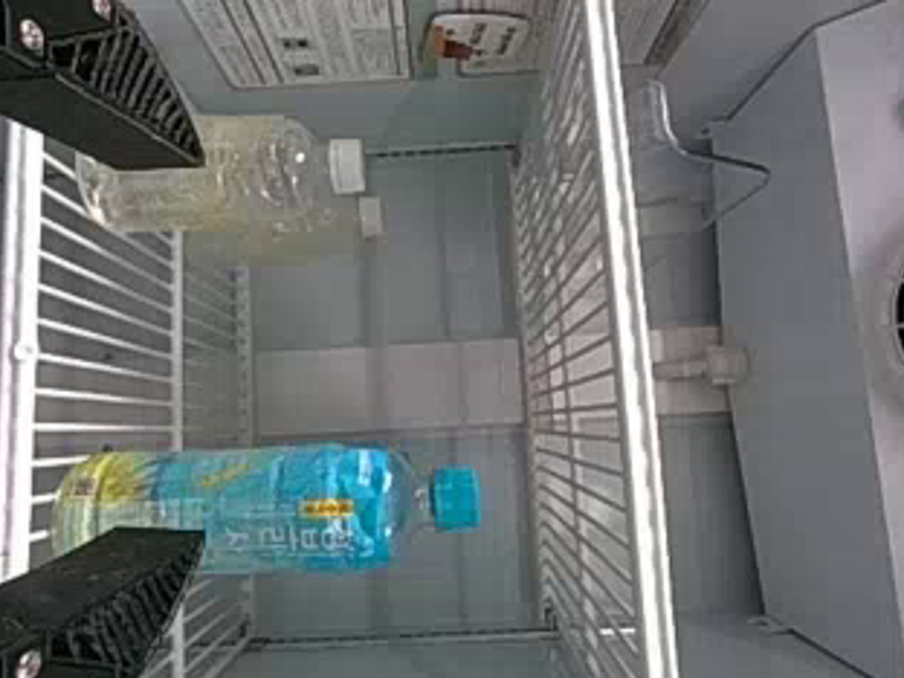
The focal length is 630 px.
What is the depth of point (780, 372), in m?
0.51
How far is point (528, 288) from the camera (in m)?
0.59
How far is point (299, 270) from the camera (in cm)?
64.3
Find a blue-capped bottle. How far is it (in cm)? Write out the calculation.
Position in the image: (317, 508)
Edges: (55, 515), (478, 503)
Size in pixels = √((478 − 55)² + (515 − 503)²) = 423 px
Actual size ≈ 20.3 cm
Depth = focal length × actual size / size in pixels = 630 × 20.3 / 423 = 30.2 cm
